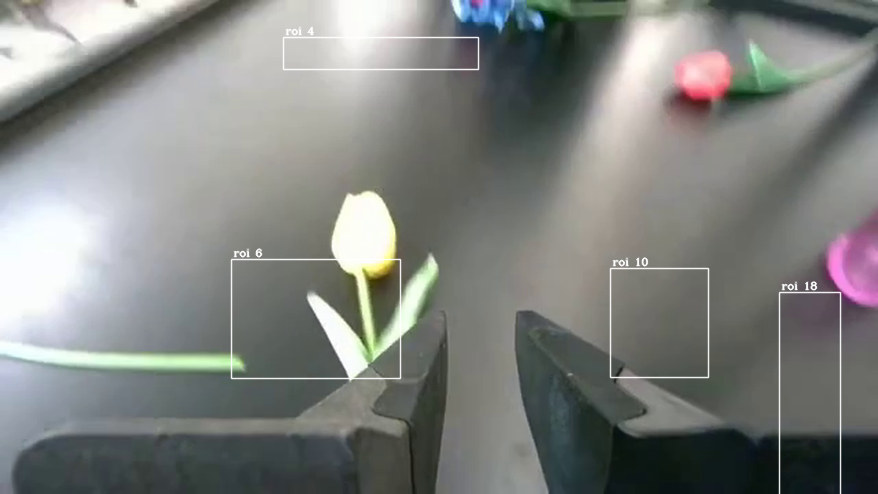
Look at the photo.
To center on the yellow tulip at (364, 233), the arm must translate left.
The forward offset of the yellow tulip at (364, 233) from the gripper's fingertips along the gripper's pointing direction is 157mm.
